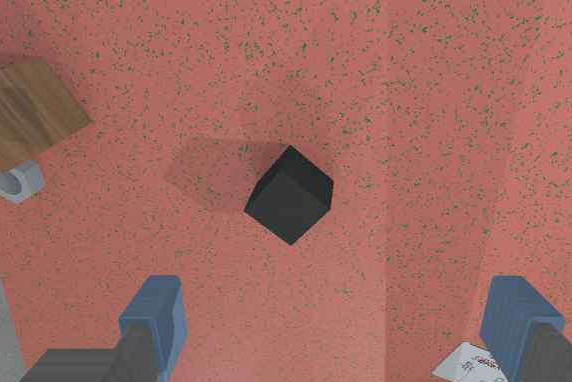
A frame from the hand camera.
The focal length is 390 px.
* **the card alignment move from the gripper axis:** 6.1in right and 7.8in down
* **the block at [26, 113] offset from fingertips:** 6.8in left, 1.7in up and 5.3in forward
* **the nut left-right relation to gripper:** left
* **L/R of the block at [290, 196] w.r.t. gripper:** left
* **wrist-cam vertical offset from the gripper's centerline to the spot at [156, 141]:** 0.8in up
